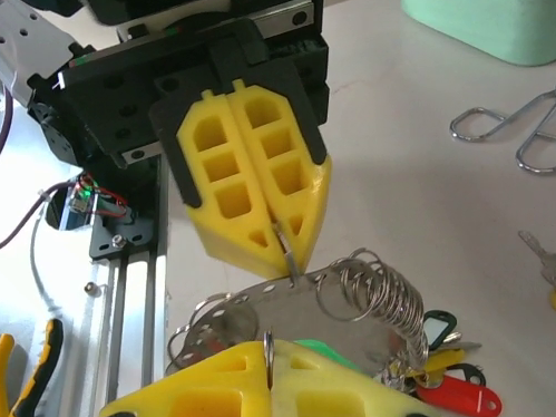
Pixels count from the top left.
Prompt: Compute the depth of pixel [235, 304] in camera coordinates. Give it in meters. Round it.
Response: Roughly 0.14 m.

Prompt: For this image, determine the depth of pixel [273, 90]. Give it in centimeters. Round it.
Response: Pixel [273, 90] sits about 15 cm away.

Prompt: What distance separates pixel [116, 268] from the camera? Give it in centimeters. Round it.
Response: The depth is 41 cm.

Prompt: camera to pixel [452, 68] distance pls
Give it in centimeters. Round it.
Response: Around 48 cm.

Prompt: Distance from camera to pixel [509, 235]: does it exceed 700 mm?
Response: no

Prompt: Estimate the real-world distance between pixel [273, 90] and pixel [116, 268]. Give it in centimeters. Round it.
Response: I get 32 cm.

